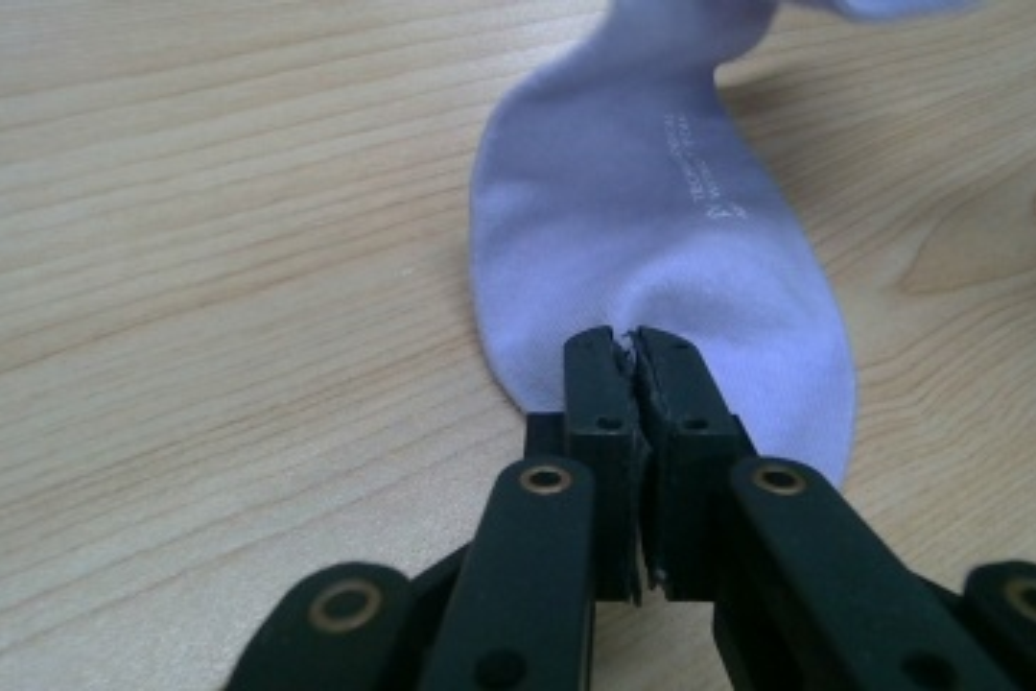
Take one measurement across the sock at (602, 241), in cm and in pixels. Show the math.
Physical size ~ 7.8 cm
Edges: (473, 241), (807, 241)
Apparent size = 807 - 473 = 334 px
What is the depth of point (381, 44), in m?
0.17
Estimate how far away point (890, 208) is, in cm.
16.3
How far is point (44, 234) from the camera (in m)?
0.13
